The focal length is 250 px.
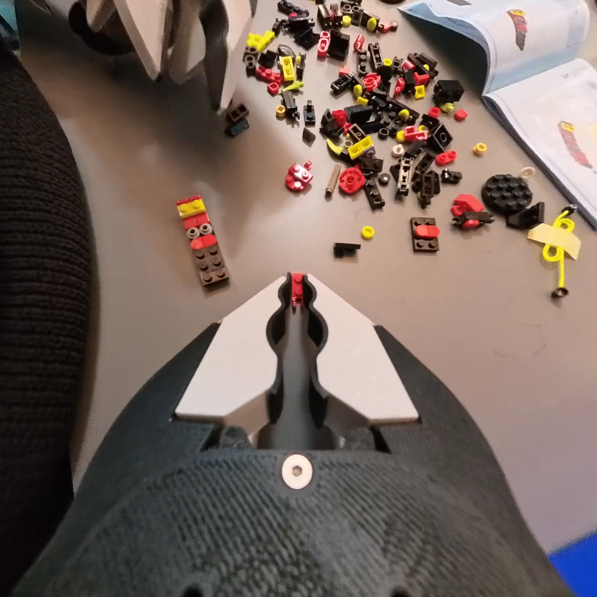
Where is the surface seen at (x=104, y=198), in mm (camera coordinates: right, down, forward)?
(-131, -67, 170)

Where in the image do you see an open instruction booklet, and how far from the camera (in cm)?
(533, 80), 20.7 cm

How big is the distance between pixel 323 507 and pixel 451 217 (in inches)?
7.51

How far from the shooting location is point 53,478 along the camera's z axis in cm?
12.4

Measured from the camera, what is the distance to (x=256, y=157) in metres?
0.183

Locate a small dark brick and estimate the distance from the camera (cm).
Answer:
[239, 128], 18.6 cm

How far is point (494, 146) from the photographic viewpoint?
19.4 centimetres

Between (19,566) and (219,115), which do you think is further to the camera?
(219,115)

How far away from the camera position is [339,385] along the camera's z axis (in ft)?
0.235

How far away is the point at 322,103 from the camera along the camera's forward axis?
0.655 ft

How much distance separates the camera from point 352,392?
0.070 metres

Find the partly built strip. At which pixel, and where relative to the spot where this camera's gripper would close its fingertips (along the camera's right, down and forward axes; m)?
(201, 239), offset (-0.061, -0.023, 0.005)

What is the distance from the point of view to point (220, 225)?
0.168 meters

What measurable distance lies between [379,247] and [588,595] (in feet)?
0.591

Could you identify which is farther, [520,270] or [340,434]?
[520,270]

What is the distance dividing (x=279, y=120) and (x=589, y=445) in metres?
0.286

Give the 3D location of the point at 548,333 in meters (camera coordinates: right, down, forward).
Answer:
(0.155, 0.022, 0.156)

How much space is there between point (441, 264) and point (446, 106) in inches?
5.27

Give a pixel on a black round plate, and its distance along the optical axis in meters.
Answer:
(507, 193), 0.174 meters

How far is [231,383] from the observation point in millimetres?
72

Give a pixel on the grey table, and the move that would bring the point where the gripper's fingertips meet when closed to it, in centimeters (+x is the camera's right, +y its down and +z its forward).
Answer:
(420, 339), offset (7.4, 3.9, 0.0)

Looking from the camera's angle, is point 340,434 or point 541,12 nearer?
point 340,434
